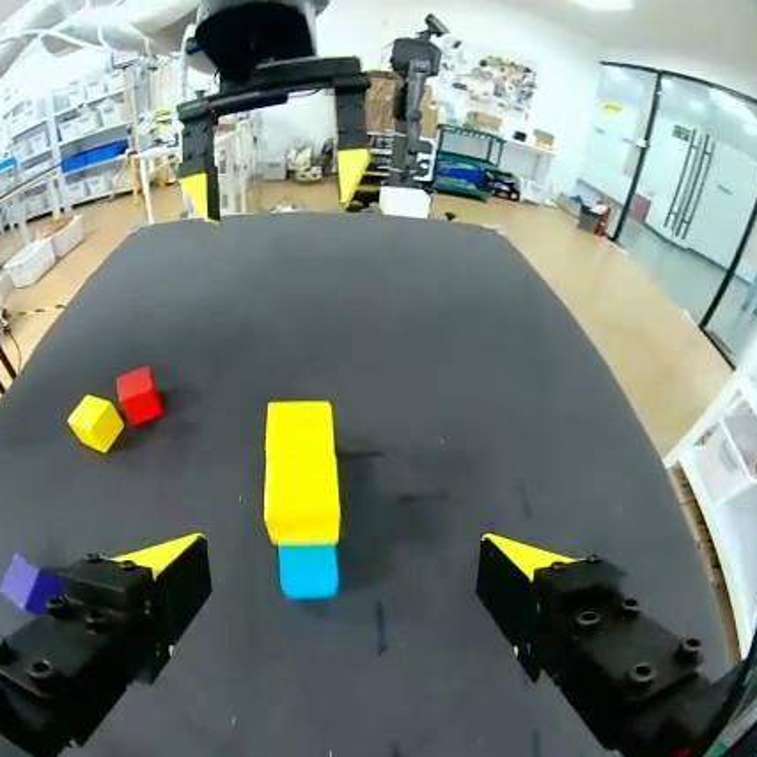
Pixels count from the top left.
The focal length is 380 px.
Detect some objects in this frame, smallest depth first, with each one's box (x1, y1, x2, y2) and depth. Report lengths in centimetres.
yellow rectangular block: [264, 452, 340, 544]; 14.5 cm
yellow cube: [264, 402, 340, 544]; 14.5 cm
yellow rectangular block: [266, 401, 335, 464]; 16.8 cm
blue cube: [278, 544, 339, 601]; 18.2 cm
yellow cube: [67, 395, 124, 454]; 23.1 cm
red cube: [117, 367, 163, 425]; 25.7 cm
white storage bin: [50, 215, 85, 259]; 206.8 cm
white storage bin: [66, 179, 90, 202]; 286.8 cm
cardboard box: [466, 112, 502, 133]; 313.4 cm

